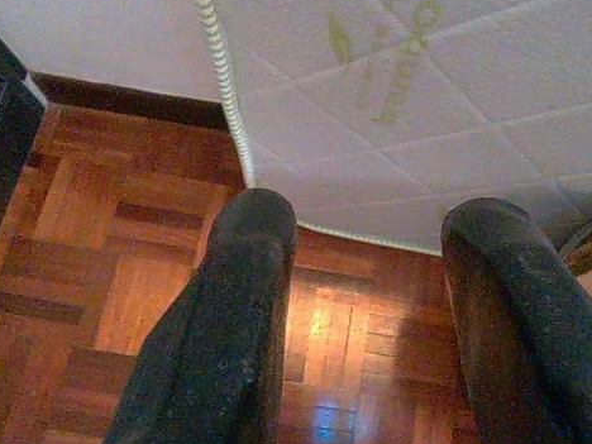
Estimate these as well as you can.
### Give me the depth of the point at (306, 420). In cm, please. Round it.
Approximately 67 cm.

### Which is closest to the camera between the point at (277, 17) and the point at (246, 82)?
I'd say the point at (277, 17).

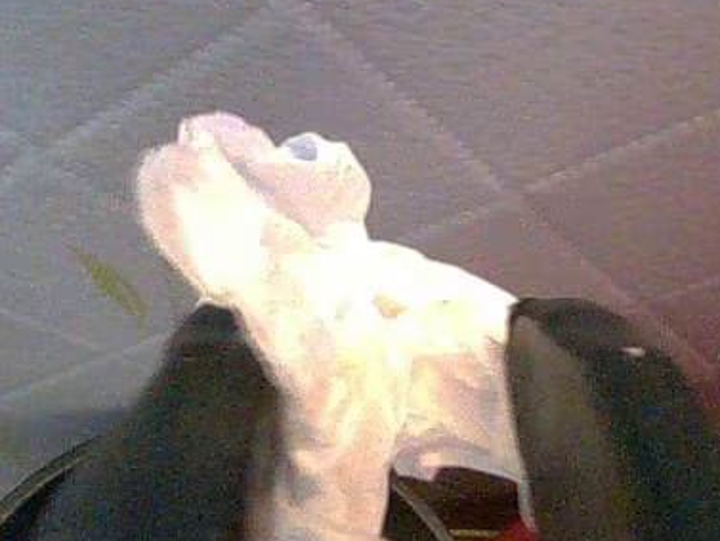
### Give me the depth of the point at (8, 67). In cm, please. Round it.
Approximately 19 cm.

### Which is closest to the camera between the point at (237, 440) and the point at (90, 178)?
I'd say the point at (237, 440).

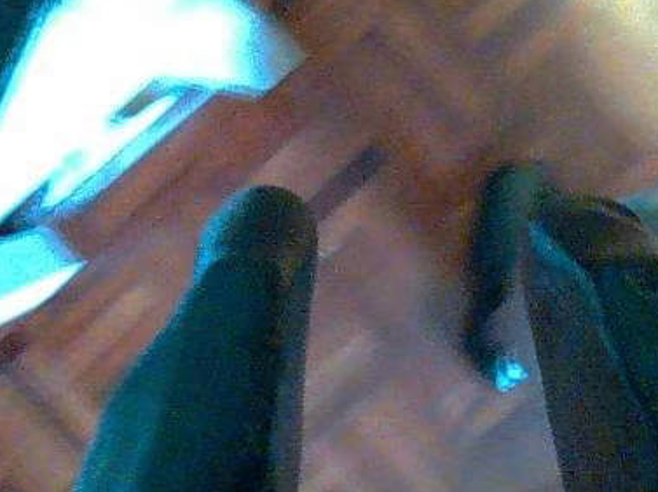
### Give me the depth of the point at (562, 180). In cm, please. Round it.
Approximately 63 cm.

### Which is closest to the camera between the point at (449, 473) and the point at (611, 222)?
I'd say the point at (611, 222).

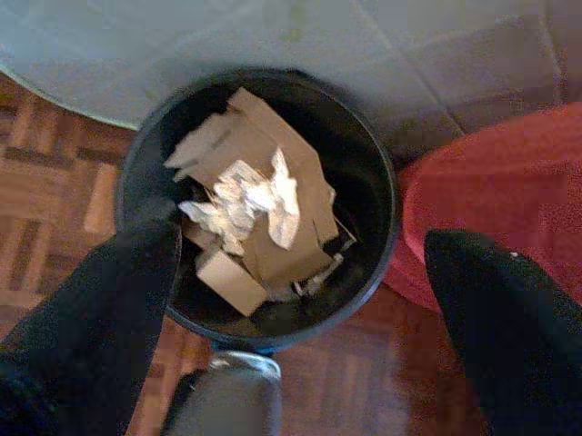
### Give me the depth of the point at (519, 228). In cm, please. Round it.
Approximately 23 cm.

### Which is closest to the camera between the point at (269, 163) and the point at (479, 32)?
I'd say the point at (479, 32).

